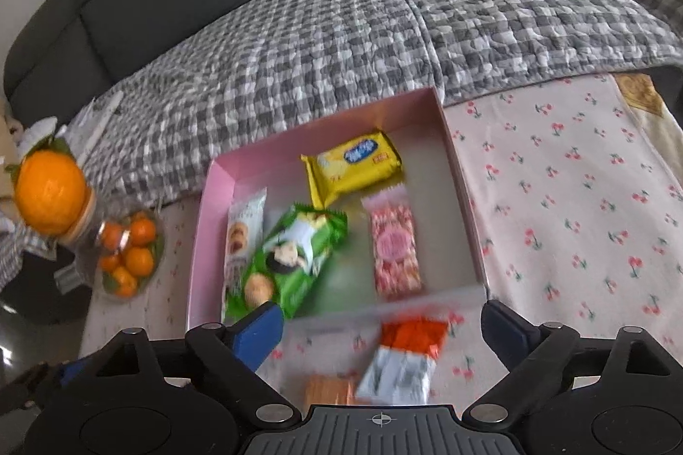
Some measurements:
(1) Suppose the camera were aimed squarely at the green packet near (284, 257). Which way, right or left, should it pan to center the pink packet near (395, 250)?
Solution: Right.
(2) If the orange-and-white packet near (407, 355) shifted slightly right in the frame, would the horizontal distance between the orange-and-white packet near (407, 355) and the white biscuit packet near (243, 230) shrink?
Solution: No.
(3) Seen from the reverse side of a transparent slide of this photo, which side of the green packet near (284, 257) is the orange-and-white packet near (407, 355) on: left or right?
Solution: Left.
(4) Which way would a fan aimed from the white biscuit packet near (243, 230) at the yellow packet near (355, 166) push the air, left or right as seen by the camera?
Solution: Right.
